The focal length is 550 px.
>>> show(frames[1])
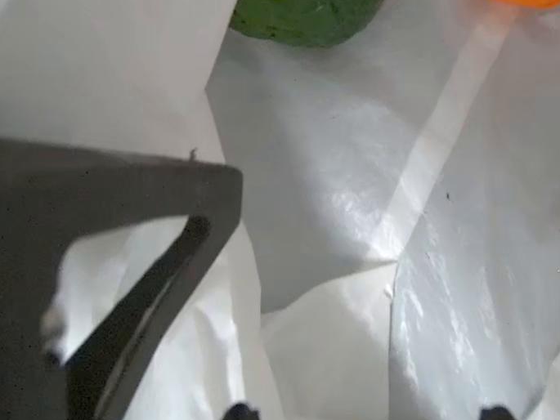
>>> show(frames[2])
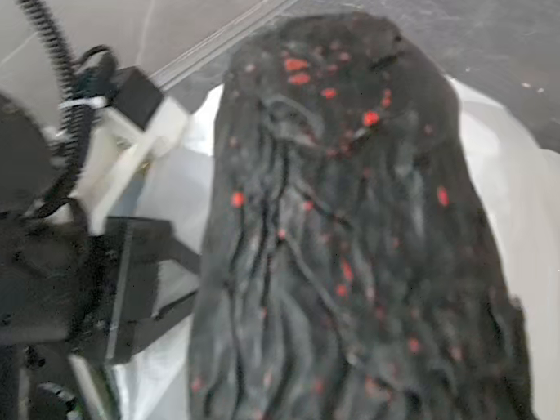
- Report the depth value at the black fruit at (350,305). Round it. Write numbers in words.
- Seven centimetres
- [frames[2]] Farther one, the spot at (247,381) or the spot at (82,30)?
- The spot at (82,30)
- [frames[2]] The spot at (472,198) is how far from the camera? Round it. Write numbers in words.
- Eight centimetres
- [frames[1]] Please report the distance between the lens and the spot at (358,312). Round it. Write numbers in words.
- Twenty-two centimetres
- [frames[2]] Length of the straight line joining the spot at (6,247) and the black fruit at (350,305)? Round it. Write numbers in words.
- Twenty centimetres
